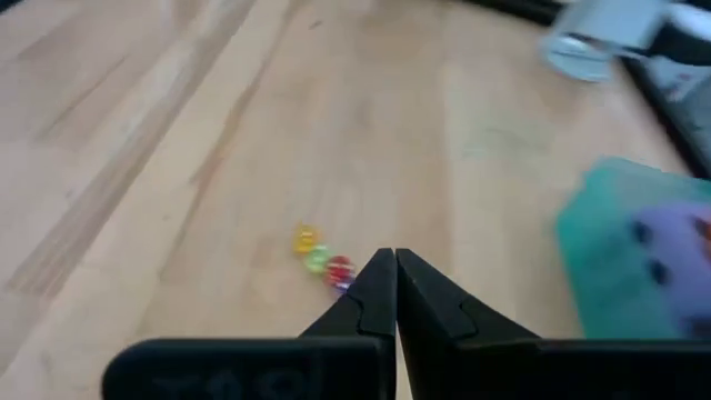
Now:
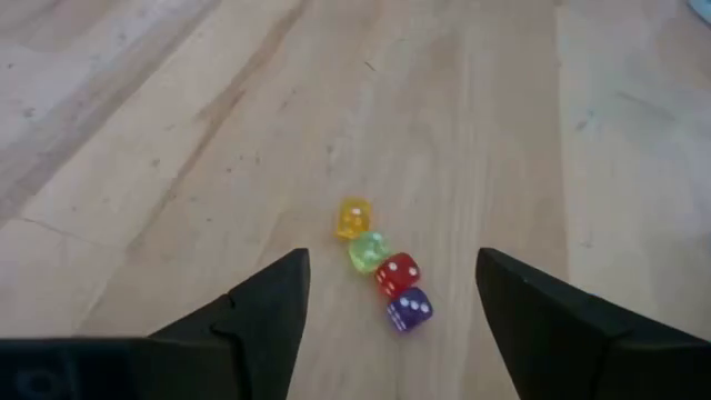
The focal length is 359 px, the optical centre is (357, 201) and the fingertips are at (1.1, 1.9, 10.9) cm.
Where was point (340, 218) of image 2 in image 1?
[298, 239]
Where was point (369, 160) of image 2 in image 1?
[314, 198]
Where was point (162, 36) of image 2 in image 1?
[153, 125]
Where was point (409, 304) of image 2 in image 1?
[347, 287]
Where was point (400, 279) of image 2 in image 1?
[338, 272]
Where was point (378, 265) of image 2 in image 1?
[323, 265]
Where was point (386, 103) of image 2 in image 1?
[322, 156]
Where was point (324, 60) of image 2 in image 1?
[275, 128]
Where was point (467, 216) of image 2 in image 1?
[382, 227]
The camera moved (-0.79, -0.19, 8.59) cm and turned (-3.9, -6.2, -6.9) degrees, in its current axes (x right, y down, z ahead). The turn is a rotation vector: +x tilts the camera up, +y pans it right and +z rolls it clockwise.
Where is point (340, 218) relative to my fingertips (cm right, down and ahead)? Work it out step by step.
In image 1: (298, 239)
Lens distortion: small
Without the rotation = (298, 239) rotated by (3.9, 6.2, 6.9) degrees = (335, 209)
Parallax in y = 209 - 218 = -9 px, too small to triangulate
Estimated depth ≈ 15.9 cm
Right of the camera = (x - centre x) × depth / focal length = (340 - 357) × 15.9 / 359 = -0.8 cm
Down from the camera = (y - centre y) × depth / focal length = (218 - 201) × 15.9 / 359 = 0.8 cm
Offset = (right, down, depth) - fingertips = (-0.8, 0.8, 15.9) - (1.1, 1.9, 10.9) = (-1.9, -1.1, 5.0) cm
Between the fingers? no
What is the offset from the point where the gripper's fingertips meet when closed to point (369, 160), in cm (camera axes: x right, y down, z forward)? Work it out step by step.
In image 1: (314, 198)
Lens distortion: small
Without the rotation = (314, 198) rotated by (3.9, 6.2, 6.9) degrees = (355, 171)
Parallax in x = 355 - 369 = -14 px
Pixels from centre = 355 - 357 = -2 px
Depth = (focal length × move right - pixels from centre × move ahead) / parallax = (359 × (-0.79) - (-2) × 8.59) / (-14) = (-283.61 - (-17.18)) / (-14) = -266.43 / (-14) = 19.0 cm
Right of the camera = (x - centre x) × depth / focal length = (369 - 357) × 19.0 / 359 = 0.6 cm
Down from the camera = (y - centre y) × depth / focal length = (160 - 201) × 19.0 / 359 = -2.2 cm
Offset = (right, down, depth) - fingertips = (0.6, -2.2, 19.0) - (1.1, 1.9, 10.9) = (-0.5, -4.1, 8.1) cm
Between the fingers? no
